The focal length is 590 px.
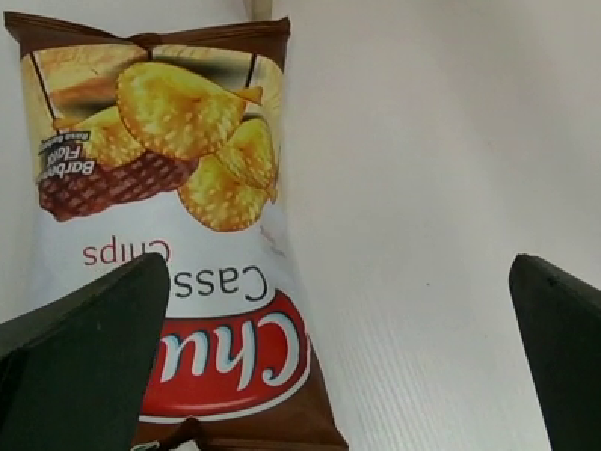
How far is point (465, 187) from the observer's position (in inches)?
16.14

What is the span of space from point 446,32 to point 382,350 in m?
0.25

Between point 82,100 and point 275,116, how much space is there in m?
0.11

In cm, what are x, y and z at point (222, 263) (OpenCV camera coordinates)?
(-4.0, 1.9, 31.2)

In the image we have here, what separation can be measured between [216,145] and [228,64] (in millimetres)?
59

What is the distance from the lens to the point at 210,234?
314 mm

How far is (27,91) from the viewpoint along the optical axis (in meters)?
0.34

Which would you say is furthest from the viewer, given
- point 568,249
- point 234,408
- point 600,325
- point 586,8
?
point 586,8

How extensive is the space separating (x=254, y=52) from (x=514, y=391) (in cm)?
27.3

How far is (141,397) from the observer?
0.432 ft

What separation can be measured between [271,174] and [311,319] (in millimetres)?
96

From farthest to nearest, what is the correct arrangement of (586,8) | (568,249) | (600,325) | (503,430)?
(586,8) > (568,249) > (503,430) > (600,325)

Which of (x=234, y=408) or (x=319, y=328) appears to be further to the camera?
(x=319, y=328)

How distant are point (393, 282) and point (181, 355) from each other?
15.2 centimetres

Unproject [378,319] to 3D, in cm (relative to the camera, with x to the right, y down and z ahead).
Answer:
(5.1, 6.0, 38.1)

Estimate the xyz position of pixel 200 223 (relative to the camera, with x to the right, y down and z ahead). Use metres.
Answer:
(-0.052, -0.001, 0.314)

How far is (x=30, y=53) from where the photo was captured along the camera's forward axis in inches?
13.64

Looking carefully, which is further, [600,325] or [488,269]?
[488,269]

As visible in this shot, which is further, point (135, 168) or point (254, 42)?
point (254, 42)

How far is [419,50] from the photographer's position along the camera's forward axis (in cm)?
43.9

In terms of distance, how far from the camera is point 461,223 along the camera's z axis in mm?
402

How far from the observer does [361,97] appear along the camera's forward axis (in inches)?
16.74

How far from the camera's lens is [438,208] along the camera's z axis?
1.326 feet
